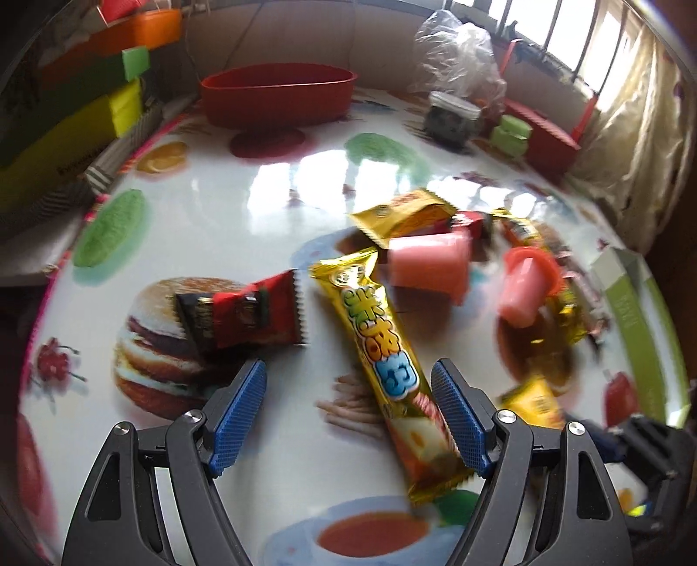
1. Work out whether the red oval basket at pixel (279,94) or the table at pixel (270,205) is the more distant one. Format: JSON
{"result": "red oval basket"}
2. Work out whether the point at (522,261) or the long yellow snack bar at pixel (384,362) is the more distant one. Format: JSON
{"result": "point at (522,261)"}
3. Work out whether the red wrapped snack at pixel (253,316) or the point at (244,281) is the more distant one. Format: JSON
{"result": "point at (244,281)"}
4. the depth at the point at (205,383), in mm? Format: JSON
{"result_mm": 113}
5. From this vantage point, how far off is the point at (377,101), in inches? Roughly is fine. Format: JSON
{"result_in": 15}
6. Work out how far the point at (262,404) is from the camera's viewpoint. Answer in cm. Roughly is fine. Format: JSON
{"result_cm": 11}
